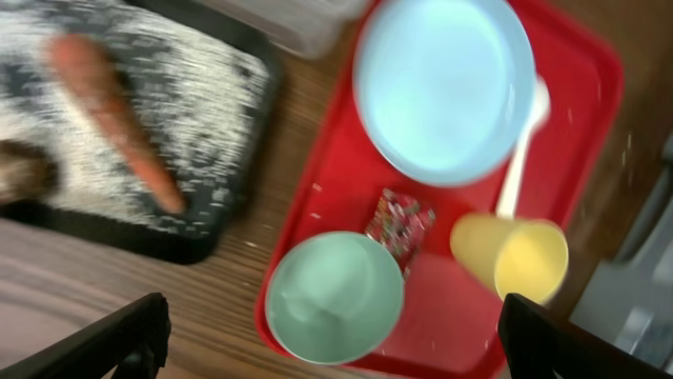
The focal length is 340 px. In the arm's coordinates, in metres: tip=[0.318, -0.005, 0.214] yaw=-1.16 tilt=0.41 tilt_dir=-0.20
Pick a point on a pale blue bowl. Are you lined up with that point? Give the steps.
Pale blue bowl: at (445, 74)
Where the gripper would land: (276, 195)
Error right in the image ≈ 0.162 m
Error up in the image ≈ 0.116 m
Image right, in the arm's axes = (cos(yaw), sin(yaw)) = (cos(-1.16), sin(-1.16)) = (0.399, -0.917)
Image up, in the arm's axes = (-sin(yaw), cos(yaw)) = (0.917, 0.399)
Move = error right × image right + error up × image up = 0.162 × (0.399, -0.917) + 0.116 × (0.917, 0.399) = (0.171, -0.102) m
Target = tip + move = (0.318, -0.005) + (0.171, -0.102) = (0.489, -0.107) m
Length of the move = √(0.171² + (-0.102)²) = 0.199 m
Lined up (within 0.02 m)? 0.199 ≥ 0.02, so no
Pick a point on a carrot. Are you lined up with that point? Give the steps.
Carrot: at (82, 66)
Where the gripper would land: (276, 195)
Error right in the image ≈ -0.132 m
Error up in the image ≈ 0.097 m
Image right, in the arm's axes = (cos(yaw), sin(yaw)) = (cos(-1.16), sin(-1.16)) = (0.399, -0.917)
Image up, in the arm's axes = (-sin(yaw), cos(yaw)) = (0.917, 0.399)
Move = error right × image right + error up × image up = -0.132 × (0.399, -0.917) + 0.097 × (0.917, 0.399) = (0.036, 0.160) m
Target = tip + move = (0.318, -0.005) + (0.036, 0.160) = (0.354, 0.155) m
Length of the move = √(0.036² + 0.160²) = 0.164 m
Lined up (within 0.02 m)? 0.164 ≥ 0.02, so no
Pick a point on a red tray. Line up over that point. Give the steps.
Red tray: at (443, 343)
Where the gripper would land: (276, 195)
Error right in the image ≈ 0.183 m
Error up in the image ≈ -0.173 m
Image right, in the arm's axes = (cos(yaw), sin(yaw)) = (cos(-1.16), sin(-1.16)) = (0.399, -0.917)
Image up, in the arm's axes = (-sin(yaw), cos(yaw)) = (0.917, 0.399)
Move = error right × image right + error up × image up = 0.183 × (0.399, -0.917) + (-0.173) × (0.917, 0.399) = (-0.086, -0.237) m
Target = tip + move = (0.318, -0.005) + (-0.086, -0.237) = (0.232, -0.242) m
Length of the move = √((-0.086)² + (-0.237)²) = 0.252 m
Lined up to begin with (within 0.02 m)? 0.252 ≥ 0.02, so no
